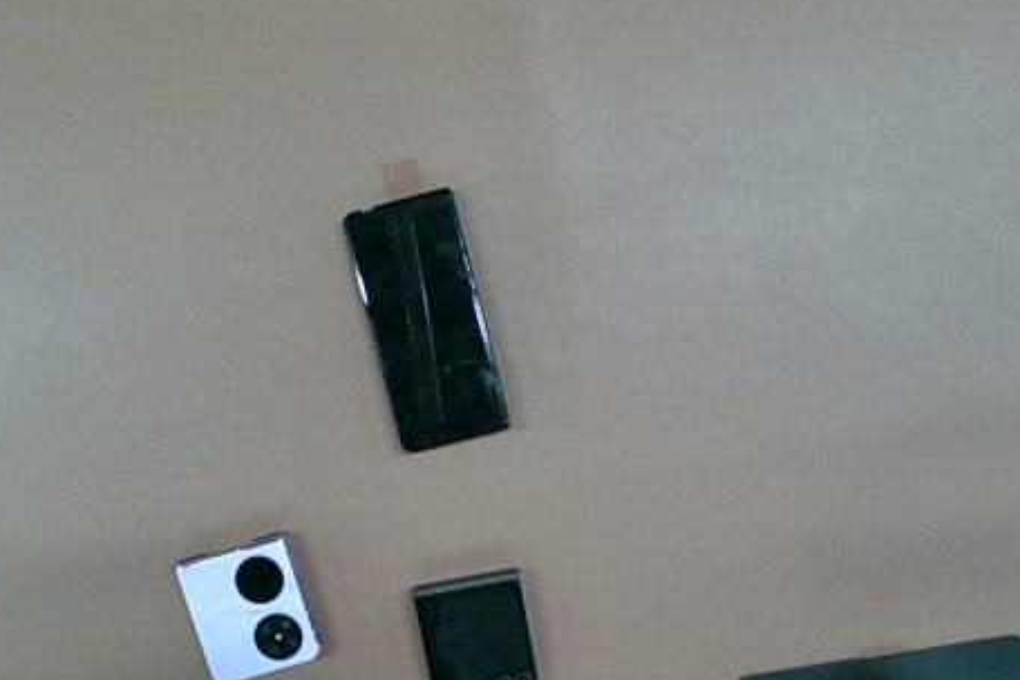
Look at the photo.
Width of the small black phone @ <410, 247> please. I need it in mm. 71 millimetres.
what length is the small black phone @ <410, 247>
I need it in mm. 152 millimetres.
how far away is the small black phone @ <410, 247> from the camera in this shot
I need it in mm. 541 millimetres.
